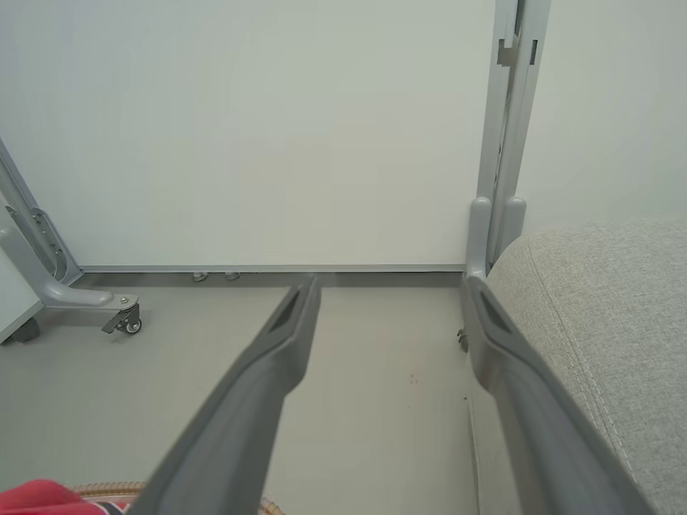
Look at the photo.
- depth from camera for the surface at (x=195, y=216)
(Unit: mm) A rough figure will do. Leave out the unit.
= 784
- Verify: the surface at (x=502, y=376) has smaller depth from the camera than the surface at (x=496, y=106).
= yes
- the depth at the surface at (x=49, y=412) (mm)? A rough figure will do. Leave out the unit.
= 659
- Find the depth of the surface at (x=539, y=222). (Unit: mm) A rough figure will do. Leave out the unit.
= 673
